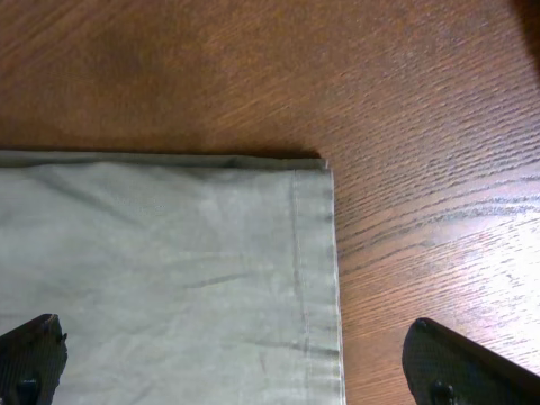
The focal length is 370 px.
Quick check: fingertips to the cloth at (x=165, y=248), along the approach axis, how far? 10.8 cm
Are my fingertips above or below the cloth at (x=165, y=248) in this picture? Below
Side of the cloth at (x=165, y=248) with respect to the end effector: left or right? Left
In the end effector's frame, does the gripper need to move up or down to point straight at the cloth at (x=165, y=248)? Down
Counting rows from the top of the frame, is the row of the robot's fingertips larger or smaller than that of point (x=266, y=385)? Smaller
